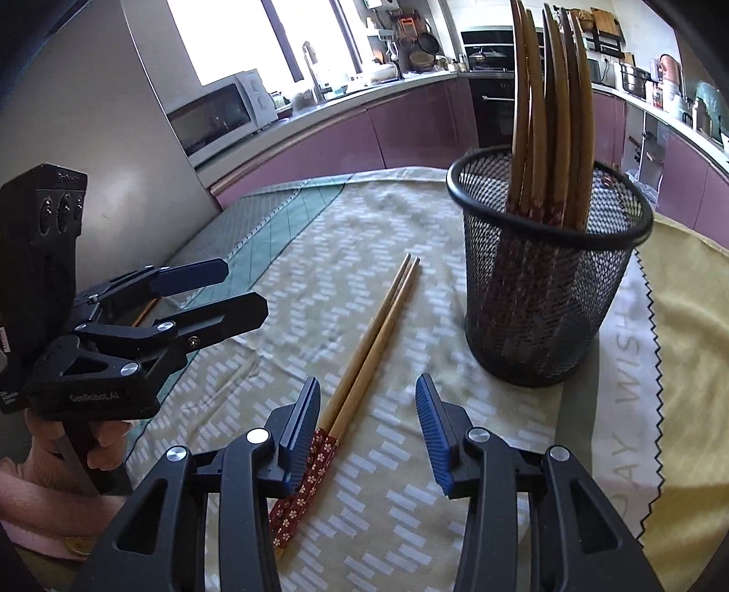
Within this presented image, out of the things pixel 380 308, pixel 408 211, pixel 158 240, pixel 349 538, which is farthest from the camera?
pixel 158 240

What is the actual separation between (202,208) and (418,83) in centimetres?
139.9

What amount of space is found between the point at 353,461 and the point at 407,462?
2.8 cm

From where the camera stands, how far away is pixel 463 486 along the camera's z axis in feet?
0.206

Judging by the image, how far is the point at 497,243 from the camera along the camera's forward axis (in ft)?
0.291

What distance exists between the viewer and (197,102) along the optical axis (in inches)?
21.58

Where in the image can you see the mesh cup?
(547, 292)

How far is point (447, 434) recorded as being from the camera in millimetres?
79

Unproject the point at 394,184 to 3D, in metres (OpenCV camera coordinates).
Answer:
(0.034, -0.157, 0.309)

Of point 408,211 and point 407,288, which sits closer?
point 407,288

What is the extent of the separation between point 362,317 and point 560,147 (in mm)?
163

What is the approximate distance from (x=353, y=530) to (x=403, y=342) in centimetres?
11.4

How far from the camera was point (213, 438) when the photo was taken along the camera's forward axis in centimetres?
16.1

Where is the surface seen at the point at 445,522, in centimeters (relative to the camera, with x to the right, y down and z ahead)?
(3.7, 9.5, 9.9)

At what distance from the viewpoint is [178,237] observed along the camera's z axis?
17.10 inches

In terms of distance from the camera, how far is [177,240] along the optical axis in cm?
43.5

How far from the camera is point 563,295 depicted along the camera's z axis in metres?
0.082
